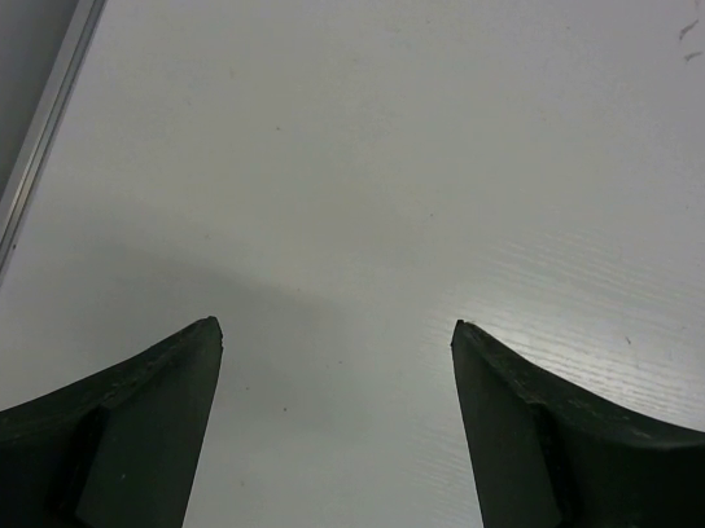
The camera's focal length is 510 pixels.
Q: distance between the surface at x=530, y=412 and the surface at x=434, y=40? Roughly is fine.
280 mm
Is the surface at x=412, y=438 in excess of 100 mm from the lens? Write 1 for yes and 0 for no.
1
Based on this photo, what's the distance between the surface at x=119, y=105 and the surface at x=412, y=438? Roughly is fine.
263 mm
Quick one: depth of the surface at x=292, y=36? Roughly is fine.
312 mm
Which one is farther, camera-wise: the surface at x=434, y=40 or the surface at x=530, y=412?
the surface at x=434, y=40
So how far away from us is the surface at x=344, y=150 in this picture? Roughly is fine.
304 mm
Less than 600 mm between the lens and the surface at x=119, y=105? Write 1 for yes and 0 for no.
1
